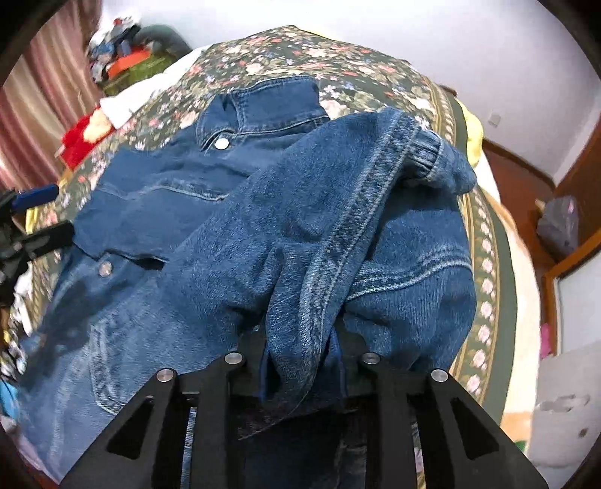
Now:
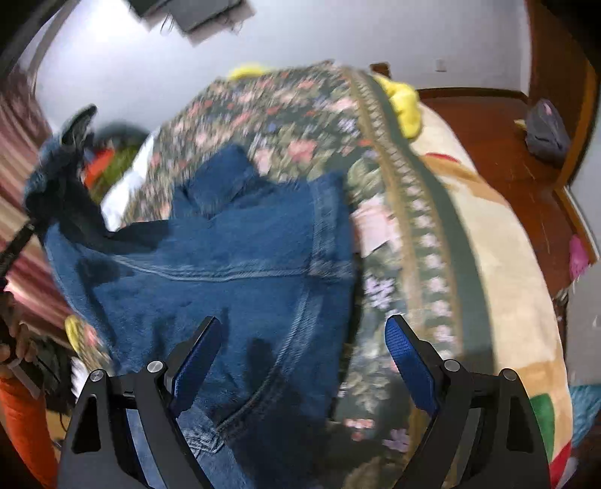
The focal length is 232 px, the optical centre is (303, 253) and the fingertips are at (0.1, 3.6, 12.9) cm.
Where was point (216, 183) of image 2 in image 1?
[273, 106]
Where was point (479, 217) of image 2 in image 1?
[520, 266]
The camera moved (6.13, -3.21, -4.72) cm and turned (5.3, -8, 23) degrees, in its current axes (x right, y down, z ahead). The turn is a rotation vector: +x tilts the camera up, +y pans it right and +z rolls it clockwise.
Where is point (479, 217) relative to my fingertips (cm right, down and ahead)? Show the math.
Match in image 1: (520, 266)
Lens distortion: too large to triangulate
Depth ≈ 17.5 cm
Right of the camera ≈ 17.3 cm
Down from the camera ≈ -3.6 cm
Offset = (right, down, depth) - fingertips = (17.3, -3.6, 17.5) - (0.1, 3.6, 12.9) = (17.2, -7.2, 4.6) cm
Between the fingers? no
